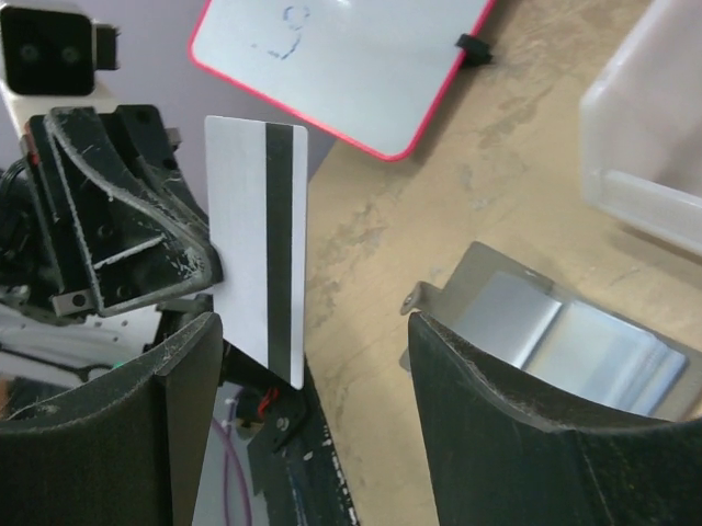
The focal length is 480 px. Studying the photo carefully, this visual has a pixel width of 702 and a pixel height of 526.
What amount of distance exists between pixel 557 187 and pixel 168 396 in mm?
331

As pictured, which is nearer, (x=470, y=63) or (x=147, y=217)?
(x=147, y=217)

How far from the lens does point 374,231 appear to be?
520mm

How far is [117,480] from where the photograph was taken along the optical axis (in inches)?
2.70

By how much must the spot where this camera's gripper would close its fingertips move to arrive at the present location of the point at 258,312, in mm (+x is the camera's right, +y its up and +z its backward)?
(-21, 0, -17)

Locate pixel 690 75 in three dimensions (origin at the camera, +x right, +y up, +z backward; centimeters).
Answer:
(18.7, 10.4, -27.5)

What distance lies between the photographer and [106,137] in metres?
0.219

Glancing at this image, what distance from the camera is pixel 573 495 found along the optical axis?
2.27 inches

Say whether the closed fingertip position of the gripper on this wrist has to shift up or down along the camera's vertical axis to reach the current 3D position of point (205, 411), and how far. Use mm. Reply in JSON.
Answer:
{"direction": "down", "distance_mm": 21}

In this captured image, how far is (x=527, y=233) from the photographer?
0.361 m

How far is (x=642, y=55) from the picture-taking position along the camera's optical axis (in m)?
0.257

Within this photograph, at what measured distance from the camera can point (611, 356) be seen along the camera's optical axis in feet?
0.877

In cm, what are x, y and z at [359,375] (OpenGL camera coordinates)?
(0.7, -10.6, -45.0)

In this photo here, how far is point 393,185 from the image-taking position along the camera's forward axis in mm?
526

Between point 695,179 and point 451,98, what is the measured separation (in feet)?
0.885

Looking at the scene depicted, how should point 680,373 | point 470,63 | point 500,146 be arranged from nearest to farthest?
point 680,373 → point 500,146 → point 470,63

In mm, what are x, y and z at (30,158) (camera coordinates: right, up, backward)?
(-155, 51, -219)

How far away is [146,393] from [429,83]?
0.464m

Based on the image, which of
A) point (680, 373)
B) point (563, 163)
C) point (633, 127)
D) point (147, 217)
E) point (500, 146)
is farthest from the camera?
point (500, 146)

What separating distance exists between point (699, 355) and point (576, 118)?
0.636 feet

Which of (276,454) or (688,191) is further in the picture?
(276,454)

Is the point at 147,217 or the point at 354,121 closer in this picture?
the point at 147,217

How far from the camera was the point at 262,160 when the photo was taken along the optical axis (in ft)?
0.483

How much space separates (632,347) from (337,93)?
1.219ft

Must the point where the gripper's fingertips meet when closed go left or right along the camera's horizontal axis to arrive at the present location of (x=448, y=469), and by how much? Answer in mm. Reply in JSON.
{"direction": "right", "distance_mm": 33}

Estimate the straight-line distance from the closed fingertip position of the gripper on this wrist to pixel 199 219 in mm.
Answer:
75
